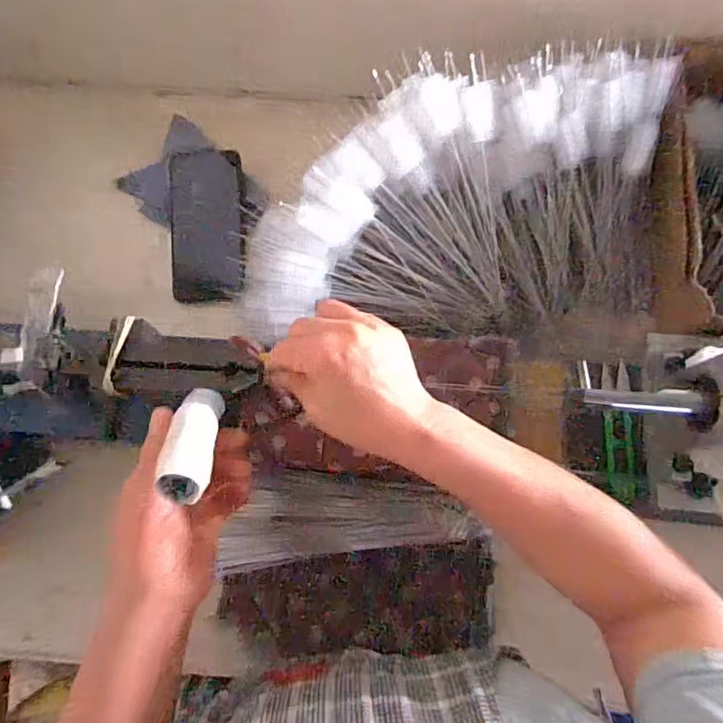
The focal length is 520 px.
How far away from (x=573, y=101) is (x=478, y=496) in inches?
13.59

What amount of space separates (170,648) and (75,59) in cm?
63.1

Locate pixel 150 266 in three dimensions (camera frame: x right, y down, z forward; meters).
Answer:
(-0.230, -0.104, 0.570)

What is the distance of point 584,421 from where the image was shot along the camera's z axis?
1.533ft

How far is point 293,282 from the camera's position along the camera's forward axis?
16.90 inches

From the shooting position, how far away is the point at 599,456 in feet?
1.513

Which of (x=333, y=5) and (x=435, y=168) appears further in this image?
(x=333, y=5)

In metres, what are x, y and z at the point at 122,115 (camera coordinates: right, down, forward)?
(-0.290, -0.298, 0.631)

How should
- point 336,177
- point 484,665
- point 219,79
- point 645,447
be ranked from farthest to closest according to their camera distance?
point 219,79 > point 645,447 > point 336,177 > point 484,665

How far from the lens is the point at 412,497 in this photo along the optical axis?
47.2cm

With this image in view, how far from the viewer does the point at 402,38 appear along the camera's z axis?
592mm

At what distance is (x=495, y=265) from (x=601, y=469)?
8.12 inches

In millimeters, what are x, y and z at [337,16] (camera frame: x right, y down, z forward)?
(-27, -387, 584)

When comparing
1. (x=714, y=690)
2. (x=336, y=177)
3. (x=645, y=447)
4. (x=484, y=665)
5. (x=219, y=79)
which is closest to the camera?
(x=714, y=690)

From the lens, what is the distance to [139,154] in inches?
25.53

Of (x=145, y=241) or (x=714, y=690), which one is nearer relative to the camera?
(x=714, y=690)

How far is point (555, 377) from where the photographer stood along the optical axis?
0.474 m

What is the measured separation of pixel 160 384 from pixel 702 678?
0.372 m

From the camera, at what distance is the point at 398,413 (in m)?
0.312

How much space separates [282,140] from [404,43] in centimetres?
19.0

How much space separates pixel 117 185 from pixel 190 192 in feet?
0.338

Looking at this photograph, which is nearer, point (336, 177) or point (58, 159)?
point (336, 177)

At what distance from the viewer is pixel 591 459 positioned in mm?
460
